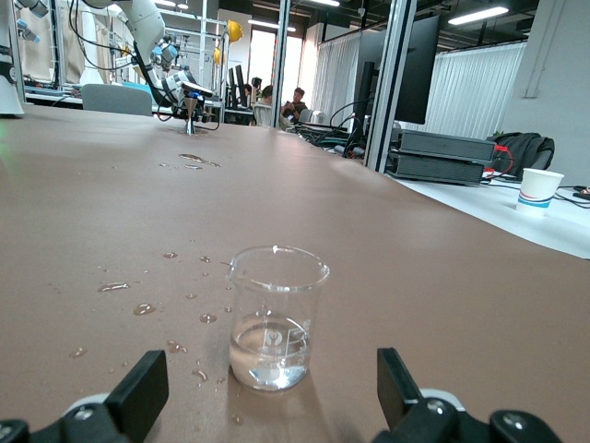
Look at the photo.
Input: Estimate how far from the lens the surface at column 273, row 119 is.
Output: About 188.2 cm
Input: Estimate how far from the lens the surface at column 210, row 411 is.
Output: About 17.1 cm
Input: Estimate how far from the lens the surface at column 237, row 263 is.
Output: About 19.0 cm
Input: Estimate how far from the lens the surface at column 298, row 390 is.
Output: About 19.0 cm
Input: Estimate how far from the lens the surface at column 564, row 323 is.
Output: About 29.2 cm
